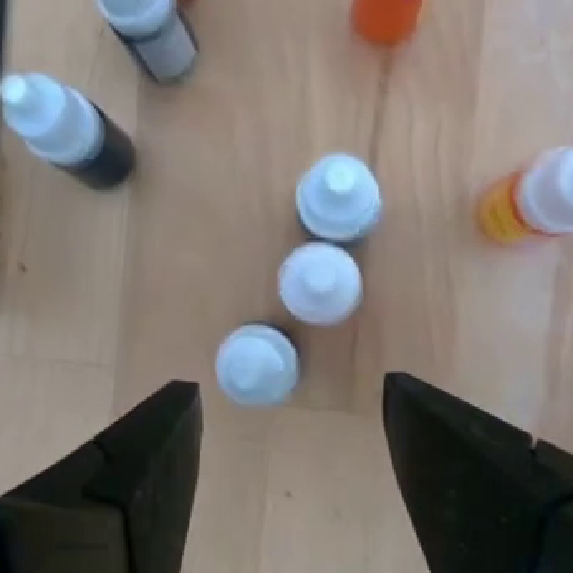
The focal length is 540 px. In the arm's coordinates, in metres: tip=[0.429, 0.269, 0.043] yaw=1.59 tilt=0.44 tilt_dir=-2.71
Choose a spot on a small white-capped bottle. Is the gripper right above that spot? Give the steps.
Small white-capped bottle: pixel (337, 192)
Spot straight below the gripper: (296, 389)
Error right in the picture ≈ 0.009 m
Error up in the picture ≈ 0.040 m
Picture right, in the arm's axes = (cos(yaw), sin(yaw)) = (cos(1.59), sin(1.59)) = (-0.019, 1.000)
Picture up, in the arm's axes = (-sin(yaw), cos(yaw)) = (-1.000, -0.019)
Move = error right · picture right + error up · picture up = 0.009 · (-0.019, 1.000) + 0.040 · (-1.000, -0.019) = (-0.040, 0.008) m
Target = tip + move = (0.429, 0.269) + (-0.040, 0.008) = (0.389, 0.277) m
Length of the move = √((-0.040)² + 0.008²) = 0.041 m
Lined up (within 0.02 m)? 0.041 ≥ 0.02, so no
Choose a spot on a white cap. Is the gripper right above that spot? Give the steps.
White cap: pixel (318, 274)
Spot straight below the gripper: (296, 389)
Error right in the picture ≈ 0.004 m
Error up in the picture ≈ 0.024 m
Picture right, in the arm's axes = (cos(yaw), sin(yaw)) = (cos(1.59), sin(1.59)) = (-0.019, 1.000)
Picture up, in the arm's axes = (-sin(yaw), cos(yaw)) = (-1.000, -0.019)
Move = error right · picture right + error up · picture up = 0.004 · (-0.019, 1.000) + 0.024 · (-1.000, -0.019) = (-0.024, 0.004) m
Target = tip + move = (0.429, 0.269) + (-0.024, 0.004) = (0.405, 0.273) m
Length of the move = √((-0.024)² + 0.004²) = 0.024 m
Lined up (within 0.02 m)? 0.024 ≥ 0.02, so no
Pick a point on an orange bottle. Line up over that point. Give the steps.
Orange bottle: pixel (378, 30)
Spot straight below the gripper: (296, 389)
Error right in the picture ≈ 0.020 m
Error up in the picture ≈ 0.091 m
Picture right, in the arm's axes = (cos(yaw), sin(yaw)) = (cos(1.59), sin(1.59)) = (-0.019, 1.000)
Picture up, in the arm's axes = (-sin(yaw), cos(yaw)) = (-1.000, -0.019)
Move = error right · picture right + error up · picture up = 0.020 · (-0.019, 1.000) + 0.091 · (-1.000, -0.019) = (-0.091, 0.018) m
Target = tip + move = (0.429, 0.269) + (-0.091, 0.018) = (0.338, 0.287) m
Length of the move = √((-0.091)² + 0.018²) = 0.093 m
Lined up before the move (within 0.02 m)? 0.093 ≥ 0.02, so no
